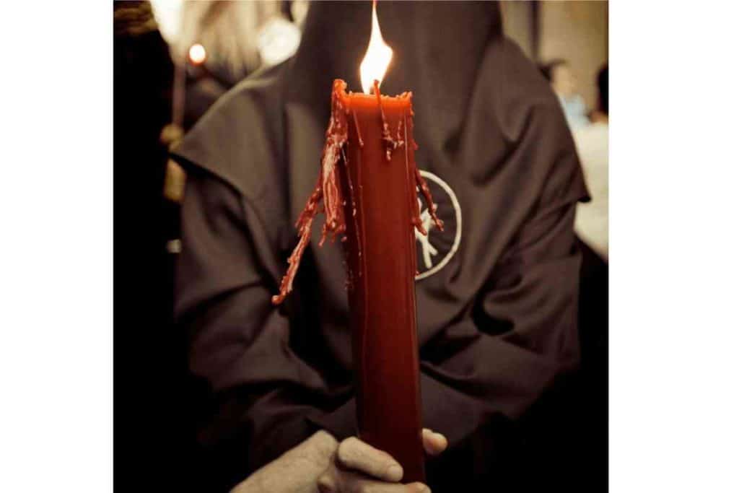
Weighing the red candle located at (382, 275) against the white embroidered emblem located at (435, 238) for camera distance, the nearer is the red candle.
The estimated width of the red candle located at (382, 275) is 61 mm.
